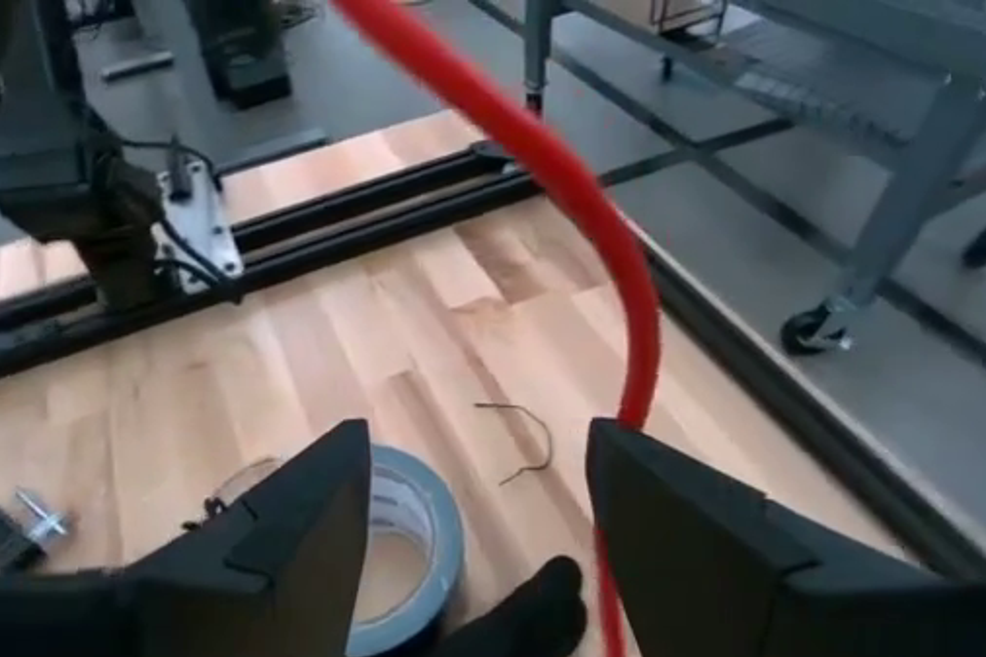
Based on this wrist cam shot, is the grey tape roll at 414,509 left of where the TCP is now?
Yep.
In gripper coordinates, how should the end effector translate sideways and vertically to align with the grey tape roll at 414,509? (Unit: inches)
Left 0.5in / down 5.5in.
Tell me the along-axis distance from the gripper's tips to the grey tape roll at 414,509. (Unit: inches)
Approx. 7.1in.
